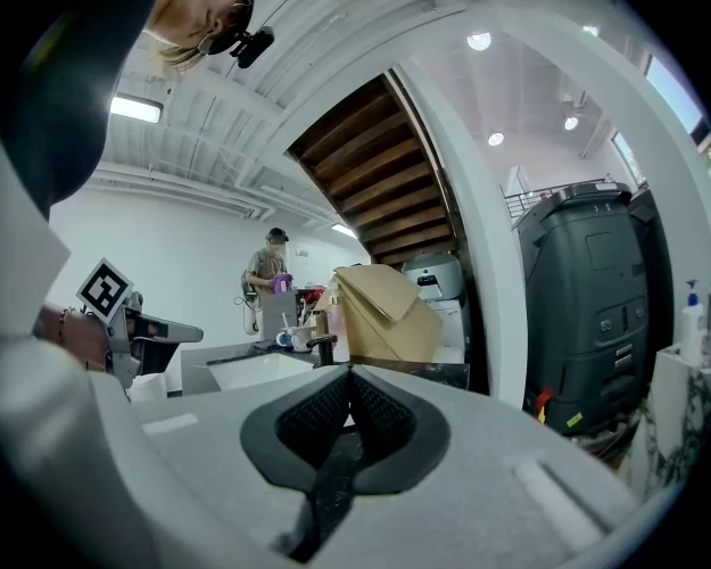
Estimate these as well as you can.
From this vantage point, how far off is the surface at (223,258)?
82in
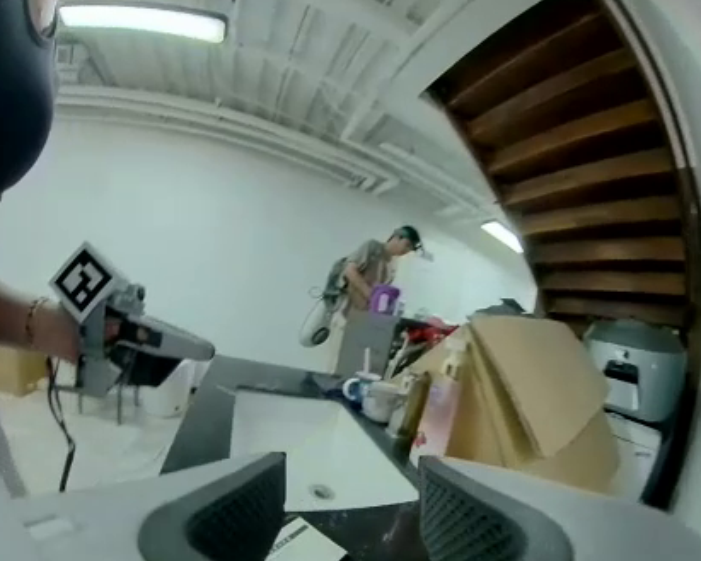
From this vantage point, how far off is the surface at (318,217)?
107in
